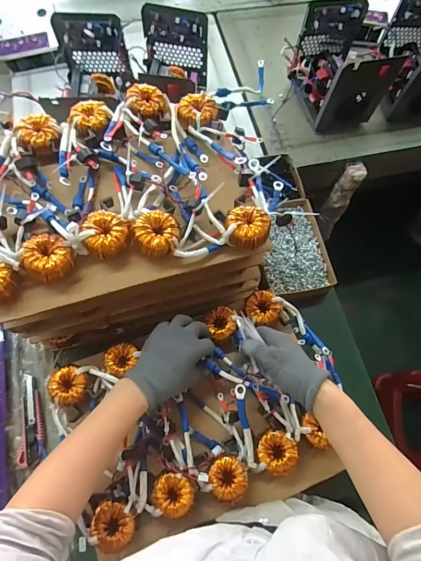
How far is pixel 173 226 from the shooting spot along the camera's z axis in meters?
0.470

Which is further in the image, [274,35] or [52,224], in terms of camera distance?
[274,35]

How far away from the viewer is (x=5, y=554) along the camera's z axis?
0.315 metres

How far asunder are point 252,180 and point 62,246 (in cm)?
28.1

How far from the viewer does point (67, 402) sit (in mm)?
509

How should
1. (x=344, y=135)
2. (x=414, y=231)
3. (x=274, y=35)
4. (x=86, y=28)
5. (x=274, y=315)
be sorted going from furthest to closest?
(x=414, y=231), (x=274, y=35), (x=344, y=135), (x=86, y=28), (x=274, y=315)

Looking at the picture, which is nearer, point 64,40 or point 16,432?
point 16,432

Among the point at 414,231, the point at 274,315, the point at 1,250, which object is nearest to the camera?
the point at 1,250

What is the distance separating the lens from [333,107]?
80.3cm

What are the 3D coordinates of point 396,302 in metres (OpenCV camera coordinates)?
(0.933, 0.113, 1.696)

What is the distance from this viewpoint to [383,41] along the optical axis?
90.9 cm

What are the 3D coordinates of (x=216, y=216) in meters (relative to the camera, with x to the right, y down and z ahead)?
(0.008, -0.090, 0.484)

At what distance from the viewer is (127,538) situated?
1.450 feet

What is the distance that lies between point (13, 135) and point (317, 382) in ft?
1.760

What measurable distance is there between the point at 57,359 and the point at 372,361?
1630 mm

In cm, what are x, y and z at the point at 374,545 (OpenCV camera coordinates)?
(17.9, 28.9, 36.1)

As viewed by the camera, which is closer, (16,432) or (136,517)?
(136,517)

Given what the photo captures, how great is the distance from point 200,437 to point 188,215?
332 mm

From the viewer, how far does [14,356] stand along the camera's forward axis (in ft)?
2.139

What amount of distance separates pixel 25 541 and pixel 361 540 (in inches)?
13.46

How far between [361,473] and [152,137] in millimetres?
527

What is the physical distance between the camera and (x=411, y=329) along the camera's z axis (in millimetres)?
1678

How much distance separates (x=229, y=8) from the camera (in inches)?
42.30
